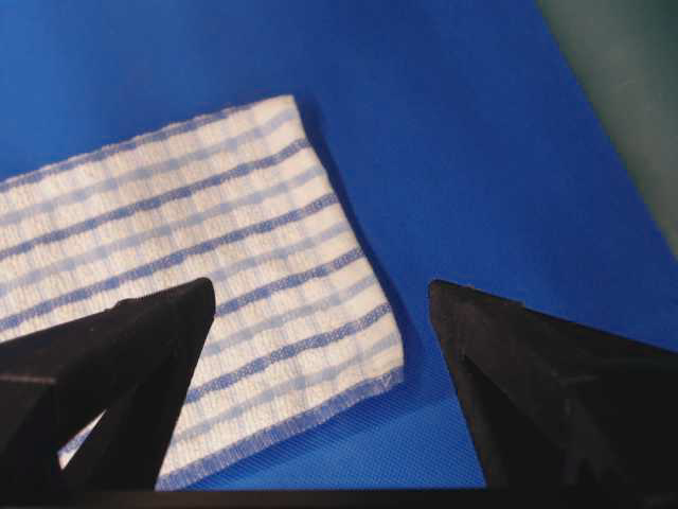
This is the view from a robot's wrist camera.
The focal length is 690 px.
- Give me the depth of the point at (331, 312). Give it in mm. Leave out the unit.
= 291
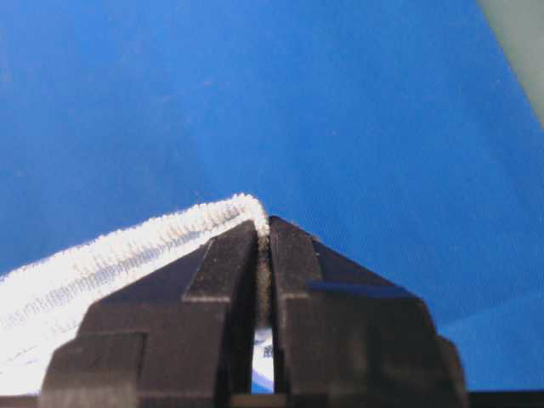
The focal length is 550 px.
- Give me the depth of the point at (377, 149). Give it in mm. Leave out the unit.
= 302
